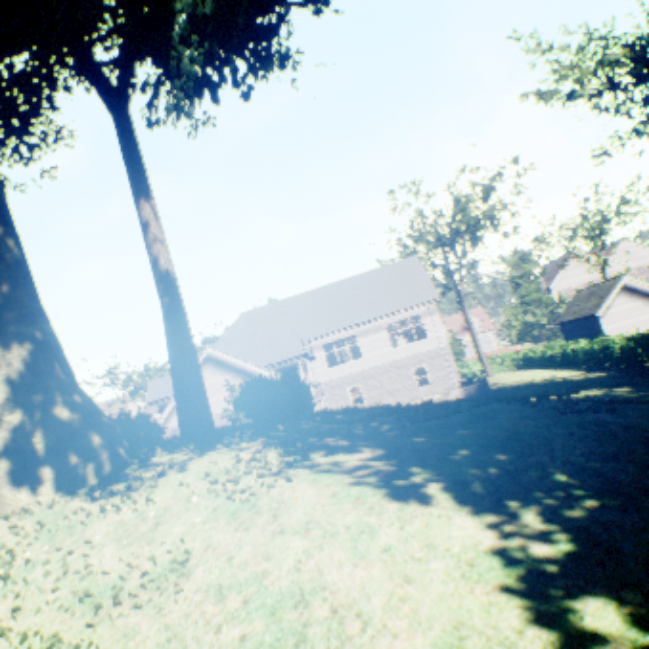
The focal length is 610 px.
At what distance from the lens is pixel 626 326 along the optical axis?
5140 cm

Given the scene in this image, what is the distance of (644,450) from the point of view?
845 cm

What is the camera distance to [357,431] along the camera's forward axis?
10605 millimetres

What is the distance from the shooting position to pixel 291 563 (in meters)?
6.12

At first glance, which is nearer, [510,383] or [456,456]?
[456,456]

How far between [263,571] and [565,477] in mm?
3838

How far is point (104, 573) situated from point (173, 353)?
849 centimetres

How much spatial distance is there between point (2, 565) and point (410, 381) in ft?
136

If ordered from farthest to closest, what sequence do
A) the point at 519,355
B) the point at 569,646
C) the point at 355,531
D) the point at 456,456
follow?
the point at 519,355
the point at 456,456
the point at 355,531
the point at 569,646

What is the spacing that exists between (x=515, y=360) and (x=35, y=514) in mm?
63693

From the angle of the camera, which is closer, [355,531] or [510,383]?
[355,531]

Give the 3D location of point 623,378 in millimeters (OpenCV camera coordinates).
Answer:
(15567, 2945, 35405)

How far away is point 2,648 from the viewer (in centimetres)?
547

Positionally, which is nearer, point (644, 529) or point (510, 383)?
point (644, 529)

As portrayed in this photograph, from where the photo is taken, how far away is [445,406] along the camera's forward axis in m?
11.4

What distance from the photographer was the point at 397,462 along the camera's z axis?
852 centimetres

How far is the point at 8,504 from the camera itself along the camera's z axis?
348 inches

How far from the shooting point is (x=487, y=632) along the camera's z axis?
4.92m

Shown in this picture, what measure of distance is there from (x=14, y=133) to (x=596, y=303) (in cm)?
4587

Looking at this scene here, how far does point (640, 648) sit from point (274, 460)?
18.5 ft

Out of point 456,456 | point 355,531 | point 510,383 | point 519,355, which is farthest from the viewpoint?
point 519,355

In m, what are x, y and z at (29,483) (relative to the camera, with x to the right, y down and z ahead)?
(-4.70, 2.54, 9.10)

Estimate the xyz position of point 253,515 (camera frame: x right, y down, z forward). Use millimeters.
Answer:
(-878, 2309, 7249)
